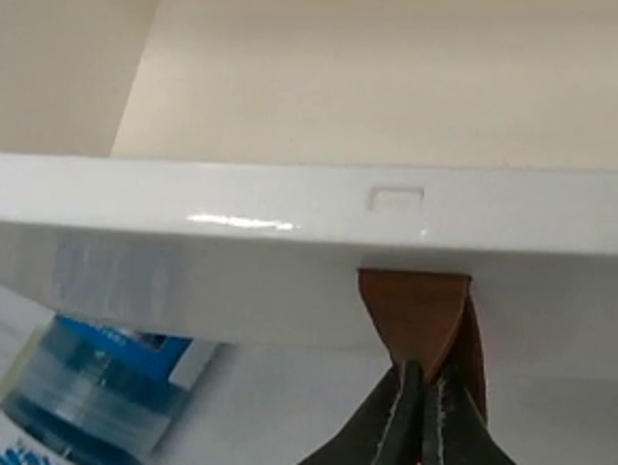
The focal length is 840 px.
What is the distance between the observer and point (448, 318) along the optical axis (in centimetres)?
13.4

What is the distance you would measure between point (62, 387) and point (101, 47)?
0.518ft

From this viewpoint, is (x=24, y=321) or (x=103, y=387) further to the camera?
(x=24, y=321)

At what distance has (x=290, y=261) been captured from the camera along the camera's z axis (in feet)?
0.476

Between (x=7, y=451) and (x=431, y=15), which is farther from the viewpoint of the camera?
(x=7, y=451)

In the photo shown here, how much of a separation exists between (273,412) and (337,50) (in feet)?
0.633

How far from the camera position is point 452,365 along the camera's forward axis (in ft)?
0.449

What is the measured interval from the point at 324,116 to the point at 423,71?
28 mm

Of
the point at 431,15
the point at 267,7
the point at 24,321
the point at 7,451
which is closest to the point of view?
the point at 431,15

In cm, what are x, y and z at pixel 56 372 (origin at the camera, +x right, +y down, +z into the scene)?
(-9.8, 5.6, 35.0)

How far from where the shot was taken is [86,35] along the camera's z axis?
0.237 metres

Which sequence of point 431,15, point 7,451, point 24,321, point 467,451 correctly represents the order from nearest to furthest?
point 467,451 → point 431,15 → point 7,451 → point 24,321

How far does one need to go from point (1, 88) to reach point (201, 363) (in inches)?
7.45

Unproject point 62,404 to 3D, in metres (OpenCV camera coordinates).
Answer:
(-0.095, 0.068, 0.345)

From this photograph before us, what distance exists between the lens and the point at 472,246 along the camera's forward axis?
0.124 meters

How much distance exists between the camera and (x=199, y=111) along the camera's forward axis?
24.1cm

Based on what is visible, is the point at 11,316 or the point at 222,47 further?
the point at 11,316

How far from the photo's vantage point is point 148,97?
25.0 cm

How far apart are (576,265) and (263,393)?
0.897 ft

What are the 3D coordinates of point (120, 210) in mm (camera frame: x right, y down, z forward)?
(-31, -3, 150)

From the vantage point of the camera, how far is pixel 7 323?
45.0cm

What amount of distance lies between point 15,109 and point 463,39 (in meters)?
0.111

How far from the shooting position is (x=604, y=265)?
11.9 cm
